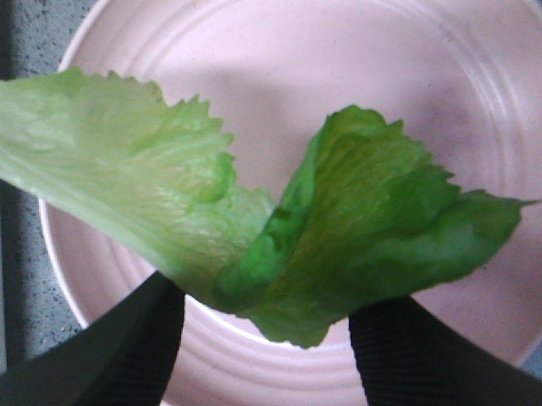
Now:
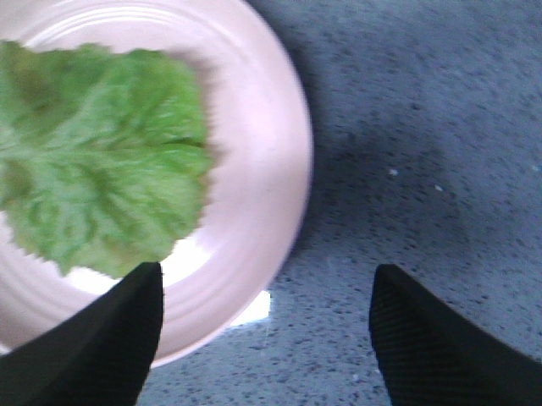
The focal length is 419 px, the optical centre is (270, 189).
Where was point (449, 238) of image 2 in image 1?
out of view
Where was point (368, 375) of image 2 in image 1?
out of view
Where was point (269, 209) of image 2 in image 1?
[484, 297]
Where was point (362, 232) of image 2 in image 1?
out of view
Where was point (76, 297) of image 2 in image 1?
[208, 328]
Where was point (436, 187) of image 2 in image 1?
out of view
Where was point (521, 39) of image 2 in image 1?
out of view
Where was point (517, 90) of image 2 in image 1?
out of view
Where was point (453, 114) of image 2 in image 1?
out of view
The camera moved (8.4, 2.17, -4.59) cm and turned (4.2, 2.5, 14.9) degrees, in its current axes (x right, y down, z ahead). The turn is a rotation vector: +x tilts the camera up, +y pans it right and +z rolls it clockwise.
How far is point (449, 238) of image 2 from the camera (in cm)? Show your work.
In image 1: out of view, so can't triangulate
Depth by eye ~ 21.5 cm
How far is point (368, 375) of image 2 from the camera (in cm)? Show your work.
In image 1: out of view, so can't triangulate
Depth by eye ~ 21.5 cm
